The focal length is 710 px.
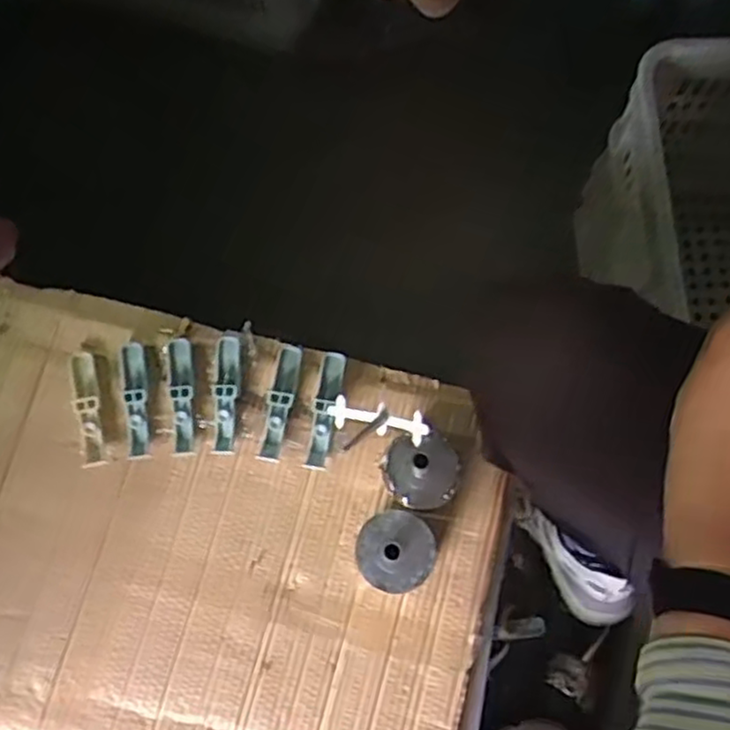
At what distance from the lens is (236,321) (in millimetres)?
1120

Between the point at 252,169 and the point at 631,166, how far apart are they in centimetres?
47.3

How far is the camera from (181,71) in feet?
4.65

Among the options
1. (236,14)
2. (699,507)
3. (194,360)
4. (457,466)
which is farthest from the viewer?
(236,14)

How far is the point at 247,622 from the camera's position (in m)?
0.58

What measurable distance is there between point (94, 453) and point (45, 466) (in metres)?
0.04

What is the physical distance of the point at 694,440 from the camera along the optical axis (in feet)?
1.26

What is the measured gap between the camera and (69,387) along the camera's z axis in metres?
0.64

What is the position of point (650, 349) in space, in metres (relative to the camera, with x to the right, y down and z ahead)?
(0.196, -0.011, 0.484)

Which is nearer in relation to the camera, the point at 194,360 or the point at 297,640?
the point at 297,640

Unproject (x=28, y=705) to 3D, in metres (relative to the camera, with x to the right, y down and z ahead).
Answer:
(-0.272, 0.276, 0.571)

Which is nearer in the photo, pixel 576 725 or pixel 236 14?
pixel 576 725

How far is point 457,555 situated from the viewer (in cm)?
58.7

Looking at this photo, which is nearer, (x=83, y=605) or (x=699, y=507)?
(x=699, y=507)

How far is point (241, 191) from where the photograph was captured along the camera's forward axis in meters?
0.96

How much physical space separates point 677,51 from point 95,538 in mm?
812

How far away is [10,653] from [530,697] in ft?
1.86

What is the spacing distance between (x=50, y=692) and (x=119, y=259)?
0.65 metres

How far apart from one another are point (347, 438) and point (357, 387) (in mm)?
51

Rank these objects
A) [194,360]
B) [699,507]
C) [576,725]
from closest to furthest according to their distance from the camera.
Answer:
[699,507] → [194,360] → [576,725]

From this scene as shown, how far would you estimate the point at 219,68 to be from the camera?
4.640 feet

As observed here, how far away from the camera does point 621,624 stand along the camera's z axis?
82.9 cm

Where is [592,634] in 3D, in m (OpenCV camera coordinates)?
(0.274, 0.324, 0.842)
